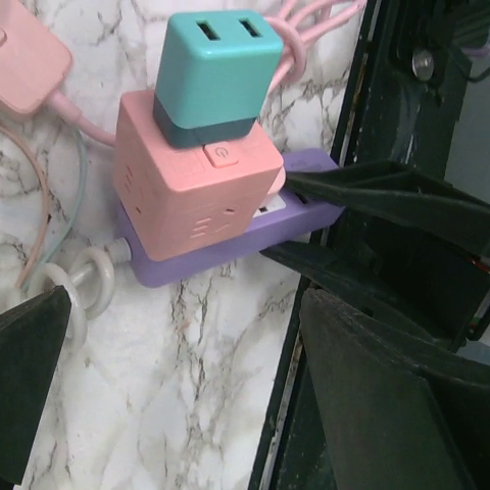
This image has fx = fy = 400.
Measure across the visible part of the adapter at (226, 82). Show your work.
Actual span ≈ 4.2 cm
Edges: (158, 68), (266, 90)
Apparent span = √((266 - 158)² + (90 - 68)²) = 110 px
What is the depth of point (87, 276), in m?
0.213
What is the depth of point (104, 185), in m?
0.245
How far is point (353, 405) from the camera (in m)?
0.099
